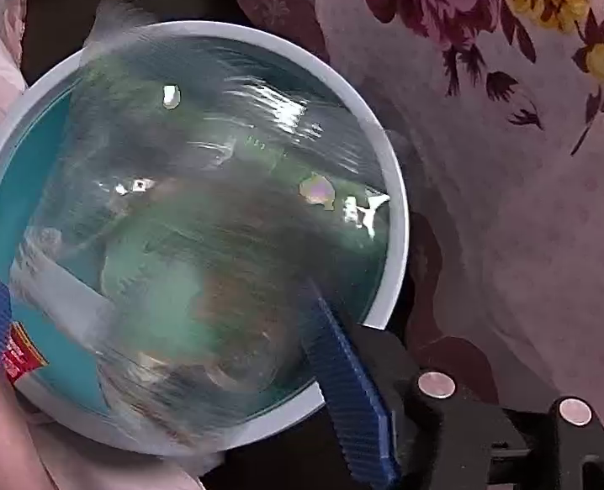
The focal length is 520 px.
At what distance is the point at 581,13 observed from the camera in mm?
180

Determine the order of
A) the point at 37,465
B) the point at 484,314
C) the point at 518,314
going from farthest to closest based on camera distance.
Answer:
the point at 484,314 > the point at 518,314 > the point at 37,465

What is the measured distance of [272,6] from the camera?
52.1cm

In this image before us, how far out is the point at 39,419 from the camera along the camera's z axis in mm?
227

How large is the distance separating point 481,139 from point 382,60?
0.09 m

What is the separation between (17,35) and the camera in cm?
46.2

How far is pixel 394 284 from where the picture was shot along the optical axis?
247 mm

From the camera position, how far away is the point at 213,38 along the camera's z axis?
275 mm

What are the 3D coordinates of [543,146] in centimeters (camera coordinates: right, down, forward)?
(12.2, -4.1, 23.3)

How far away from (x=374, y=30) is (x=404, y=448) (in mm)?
283

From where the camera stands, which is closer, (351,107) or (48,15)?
(351,107)

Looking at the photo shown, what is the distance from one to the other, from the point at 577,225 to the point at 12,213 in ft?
0.99

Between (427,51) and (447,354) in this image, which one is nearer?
(427,51)

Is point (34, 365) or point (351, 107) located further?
point (351, 107)

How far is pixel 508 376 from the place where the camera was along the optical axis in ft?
1.18

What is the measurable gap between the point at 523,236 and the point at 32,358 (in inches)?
10.10

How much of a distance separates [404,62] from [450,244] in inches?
5.30

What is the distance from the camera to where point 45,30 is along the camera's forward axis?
2.623 feet

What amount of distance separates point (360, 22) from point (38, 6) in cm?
79.5

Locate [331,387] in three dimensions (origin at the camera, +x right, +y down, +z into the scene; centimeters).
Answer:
(0.7, 2.8, 9.8)

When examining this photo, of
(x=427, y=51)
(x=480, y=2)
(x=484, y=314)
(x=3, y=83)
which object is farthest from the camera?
(x=3, y=83)

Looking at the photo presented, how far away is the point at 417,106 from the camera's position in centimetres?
31.8

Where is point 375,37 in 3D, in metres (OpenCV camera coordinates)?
(0.052, -0.127, 0.309)
